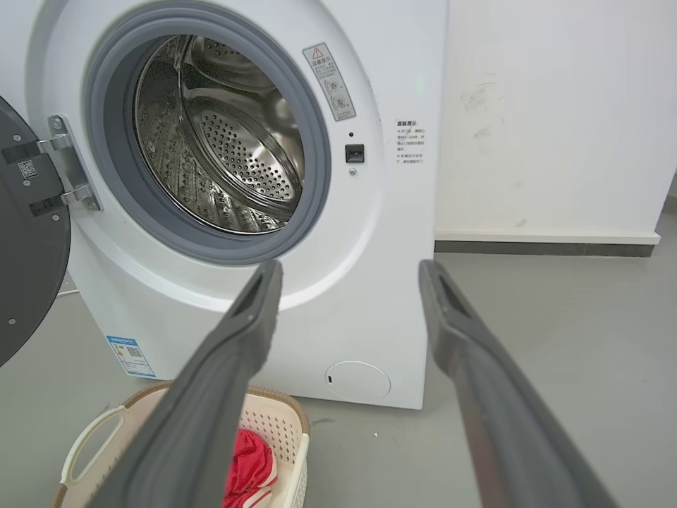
Q1. Looking at this photo, is the white washing machine near (x=388, y=282) farther from the camera than the white wall near (x=565, y=113)?
A1. no

Q2. Is the camera more than 90 cm away from the surface at (x=82, y=290)?
A2. no

Q3. Does the cream perforated basket near (x=279, y=422) fall at a range of less than 39 cm from the camera?
A3. no

